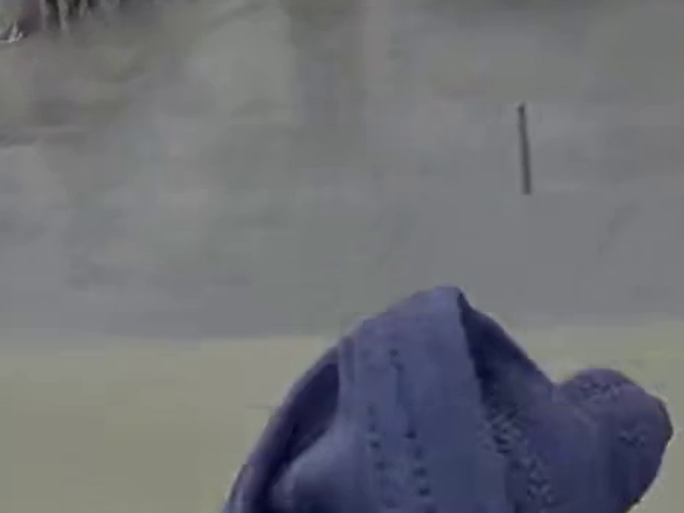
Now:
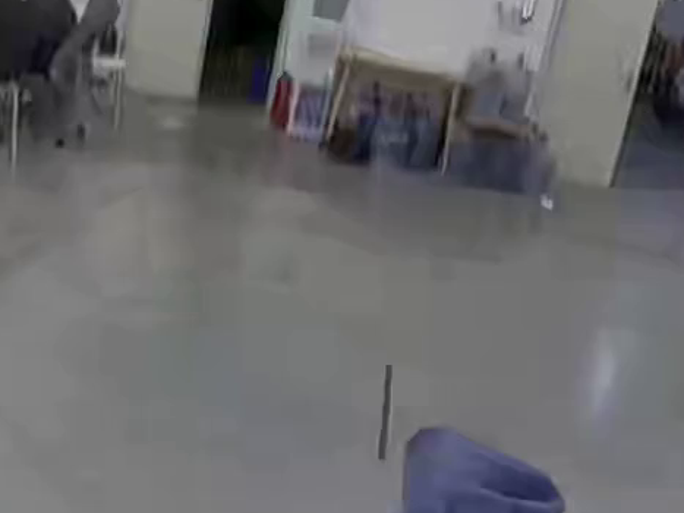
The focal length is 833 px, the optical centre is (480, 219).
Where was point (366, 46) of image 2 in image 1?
out of view
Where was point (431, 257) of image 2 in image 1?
[545, 10]
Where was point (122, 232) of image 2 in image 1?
[229, 55]
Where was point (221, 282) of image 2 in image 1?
[337, 74]
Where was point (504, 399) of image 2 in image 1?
[644, 123]
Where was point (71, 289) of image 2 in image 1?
[188, 116]
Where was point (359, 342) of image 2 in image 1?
[486, 98]
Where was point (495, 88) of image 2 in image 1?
out of view
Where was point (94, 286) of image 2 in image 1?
[210, 108]
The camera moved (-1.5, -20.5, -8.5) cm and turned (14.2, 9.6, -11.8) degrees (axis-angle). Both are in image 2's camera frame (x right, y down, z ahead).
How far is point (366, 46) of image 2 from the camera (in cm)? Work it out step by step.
Same point in image 1: out of view, so can't triangulate
Depth by eye ~ 665.0 cm
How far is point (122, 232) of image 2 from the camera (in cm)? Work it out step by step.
Same point in image 1: (229, 55)
Lens distortion: too large to triangulate
Depth by eye ~ 373.6 cm
